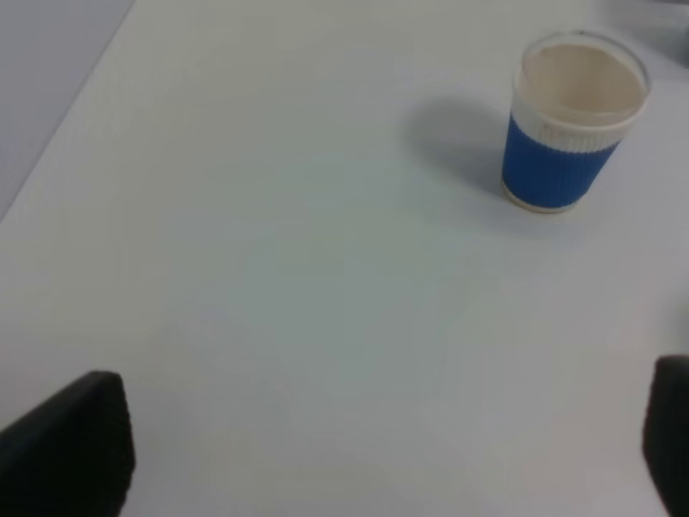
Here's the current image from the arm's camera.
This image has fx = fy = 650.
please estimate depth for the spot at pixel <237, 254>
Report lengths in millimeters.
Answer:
The camera sees the spot at pixel <237, 254> at a depth of 410 mm.
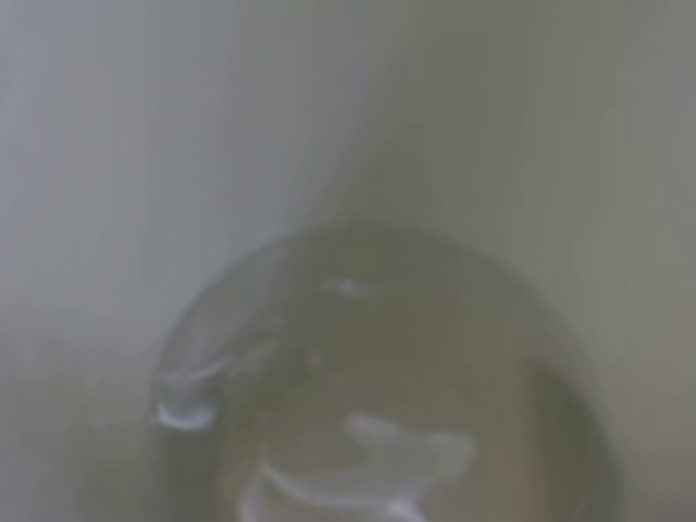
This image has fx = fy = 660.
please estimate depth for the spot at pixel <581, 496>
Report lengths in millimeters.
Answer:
The camera sees the spot at pixel <581, 496> at a depth of 129 mm.
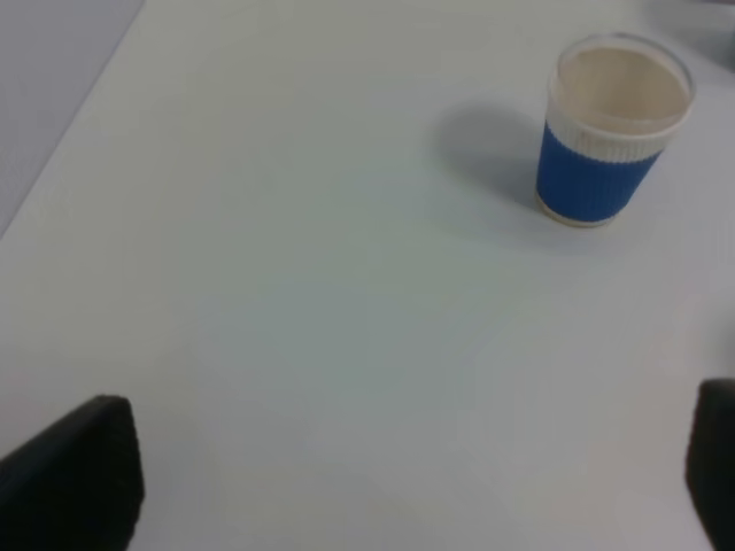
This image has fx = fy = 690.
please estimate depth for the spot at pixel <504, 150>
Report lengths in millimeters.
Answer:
The camera sees the spot at pixel <504, 150> at a depth of 461 mm.
